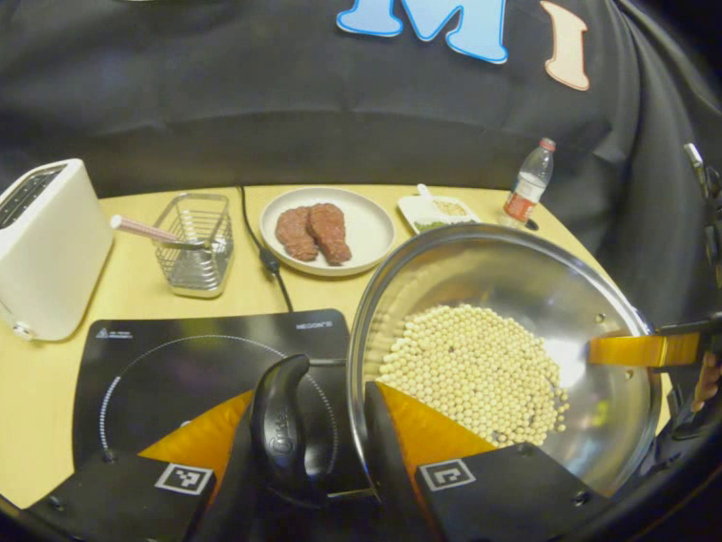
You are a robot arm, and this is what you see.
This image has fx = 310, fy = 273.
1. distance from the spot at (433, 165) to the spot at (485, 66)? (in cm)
The estimated distance from the spot at (485, 66) to the spot at (433, 165) is 26.5 cm.
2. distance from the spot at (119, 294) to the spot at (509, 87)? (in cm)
The estimated distance from the spot at (509, 87) to the spot at (119, 294) is 78.1 cm.
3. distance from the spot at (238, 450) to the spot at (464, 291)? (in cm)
The estimated distance from the spot at (464, 291) to the spot at (238, 450) is 22.1 cm.
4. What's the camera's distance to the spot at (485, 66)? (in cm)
Judging by eye, the spot at (485, 66) is 40.9 cm from the camera.
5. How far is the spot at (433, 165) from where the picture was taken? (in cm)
In camera coordinates, the spot at (433, 165) has a depth of 57.5 cm.
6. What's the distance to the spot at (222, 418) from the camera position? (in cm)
The camera is separated from the spot at (222, 418) by 10.8 cm.
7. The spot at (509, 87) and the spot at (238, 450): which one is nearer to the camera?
Of the spot at (509, 87) and the spot at (238, 450), the camera is closer to the spot at (238, 450).
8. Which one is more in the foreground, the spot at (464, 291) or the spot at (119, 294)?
Comparing the spot at (464, 291) with the spot at (119, 294), the nearer to the camera is the spot at (464, 291).
